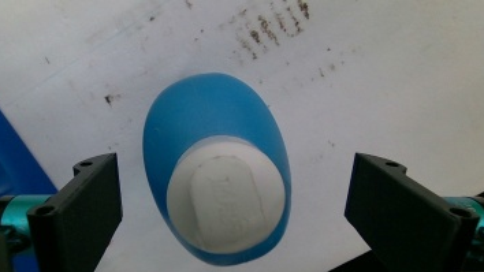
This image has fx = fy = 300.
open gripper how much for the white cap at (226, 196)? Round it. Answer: about 3 centimetres
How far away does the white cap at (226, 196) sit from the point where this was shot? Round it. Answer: about 8 centimetres
